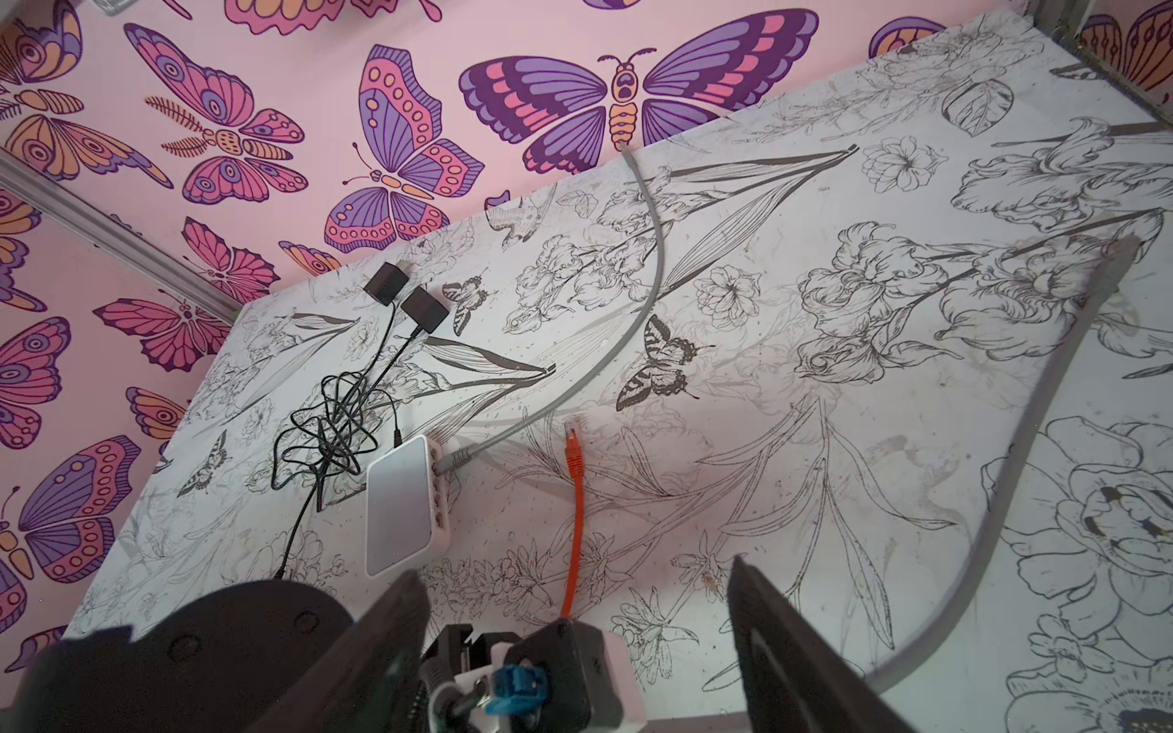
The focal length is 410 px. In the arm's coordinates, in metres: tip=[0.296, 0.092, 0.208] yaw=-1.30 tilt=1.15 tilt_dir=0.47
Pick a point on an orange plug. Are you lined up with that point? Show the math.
Orange plug: at (575, 454)
Spot straight below the gripper: (714, 647)
Gap right in the picture ≈ -0.080 m
Gap up in the picture ≈ 0.123 m
Picture right, in the arm's axes = (cos(yaw), sin(yaw)) = (cos(-1.30), sin(-1.30)) = (0.267, -0.964)
Picture up, in the arm's axes = (-sin(yaw), cos(yaw)) = (0.964, 0.267)
Move = gap right × picture right + gap up × picture up = -0.080 × (0.267, -0.964) + 0.123 × (0.964, 0.267) = (0.097, 0.110) m
Target = tip + move = (0.296, 0.092) + (0.097, 0.110) = (0.393, 0.202) m
Distance to move = √(0.097² + 0.110²) = 0.147 m
Lined up (within 0.02 m)? 0.147 ≥ 0.02, so no
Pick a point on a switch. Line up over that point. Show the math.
Switch: at (407, 507)
Spot straight below the gripper: (714, 647)
Gap right in the picture ≈ -0.231 m
Gap up in the picture ≈ 0.100 m
Picture right, in the arm's axes = (cos(yaw), sin(yaw)) = (cos(-1.30), sin(-1.30)) = (0.267, -0.964)
Picture up, in the arm's axes = (-sin(yaw), cos(yaw)) = (0.964, 0.267)
Move = gap right × picture right + gap up × picture up = -0.231 × (0.267, -0.964) + 0.100 × (0.964, 0.267) = (0.035, 0.249) m
Target = tip + move = (0.296, 0.092) + (0.035, 0.249) = (0.331, 0.341) m
Distance to move = √(0.035² + 0.249²) = 0.251 m
Lined up already (within 0.02 m)? 0.251 ≥ 0.02, so no
